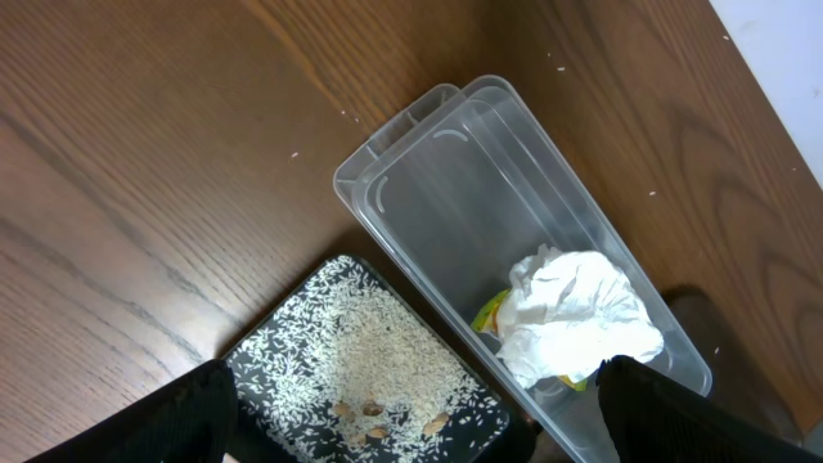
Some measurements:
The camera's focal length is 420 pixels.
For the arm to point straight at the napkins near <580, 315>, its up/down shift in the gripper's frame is 14 centimetres down.
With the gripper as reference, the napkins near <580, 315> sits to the right.
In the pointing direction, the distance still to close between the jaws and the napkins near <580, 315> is 21 centimetres.
